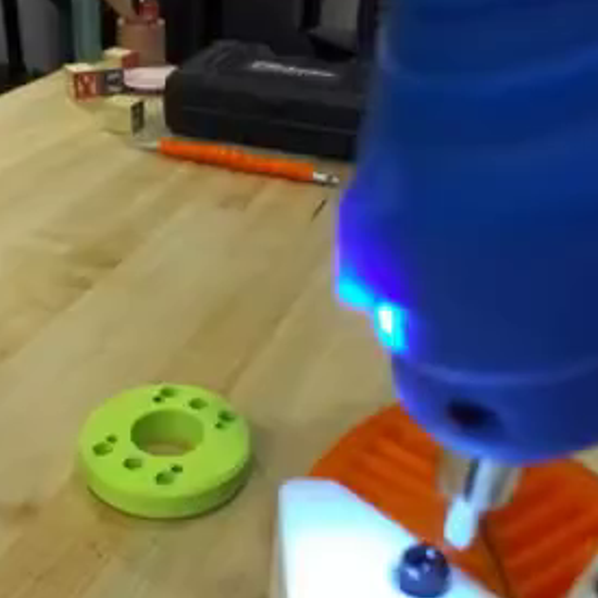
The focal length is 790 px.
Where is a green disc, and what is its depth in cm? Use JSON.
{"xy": [168, 438], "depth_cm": 42.5}
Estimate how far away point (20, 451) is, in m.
0.419
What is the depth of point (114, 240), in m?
0.623
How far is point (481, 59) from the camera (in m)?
0.089
